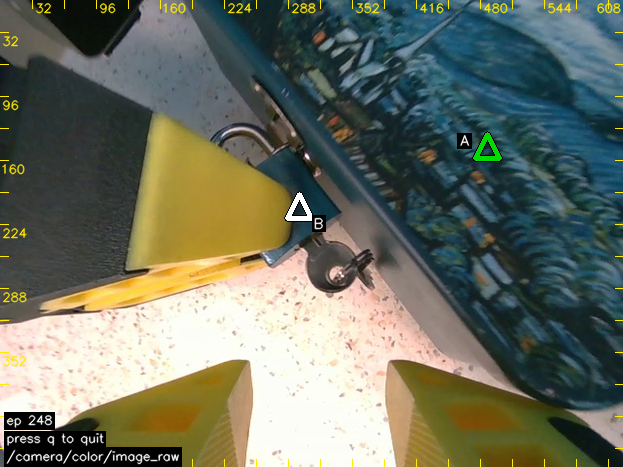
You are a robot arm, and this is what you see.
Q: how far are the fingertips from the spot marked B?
4.4cm
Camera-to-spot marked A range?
7.5cm
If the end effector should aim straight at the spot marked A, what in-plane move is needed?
right 3.3cm, then up 5.5cm
